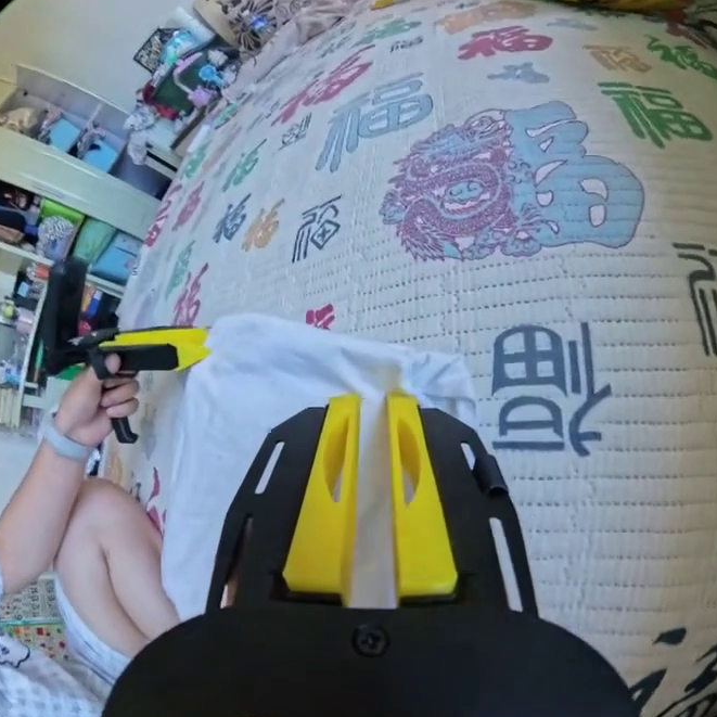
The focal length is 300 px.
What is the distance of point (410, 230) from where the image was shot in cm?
21.9

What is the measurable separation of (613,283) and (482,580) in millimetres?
173

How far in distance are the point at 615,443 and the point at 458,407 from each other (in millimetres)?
88

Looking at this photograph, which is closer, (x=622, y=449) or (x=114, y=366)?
(x=622, y=449)

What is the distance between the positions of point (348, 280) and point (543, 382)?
0.526ft

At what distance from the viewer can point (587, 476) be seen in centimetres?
11.9

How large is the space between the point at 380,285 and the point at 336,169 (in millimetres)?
175

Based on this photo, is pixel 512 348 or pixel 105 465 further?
pixel 105 465

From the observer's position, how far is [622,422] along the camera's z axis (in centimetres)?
11.7

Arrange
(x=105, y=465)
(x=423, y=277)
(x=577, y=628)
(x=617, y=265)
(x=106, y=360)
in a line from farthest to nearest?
(x=105, y=465) → (x=106, y=360) → (x=423, y=277) → (x=617, y=265) → (x=577, y=628)

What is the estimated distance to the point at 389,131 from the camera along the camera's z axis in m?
0.28

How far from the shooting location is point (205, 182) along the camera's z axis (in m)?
0.61

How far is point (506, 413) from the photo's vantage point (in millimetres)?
150

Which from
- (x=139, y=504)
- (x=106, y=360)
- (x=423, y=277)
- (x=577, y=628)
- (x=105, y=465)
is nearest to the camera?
(x=577, y=628)

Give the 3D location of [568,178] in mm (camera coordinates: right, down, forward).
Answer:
(143, -132, 164)

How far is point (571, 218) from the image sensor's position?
0.16 metres

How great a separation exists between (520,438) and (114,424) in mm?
419

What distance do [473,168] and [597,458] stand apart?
0.714 ft

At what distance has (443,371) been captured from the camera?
169mm

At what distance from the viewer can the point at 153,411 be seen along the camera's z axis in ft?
1.39

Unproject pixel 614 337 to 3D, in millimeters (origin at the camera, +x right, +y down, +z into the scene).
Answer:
(137, -16, 130)

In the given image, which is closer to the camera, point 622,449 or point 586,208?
point 622,449

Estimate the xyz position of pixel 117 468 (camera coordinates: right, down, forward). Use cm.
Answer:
(-54.5, 22.2, 53.0)
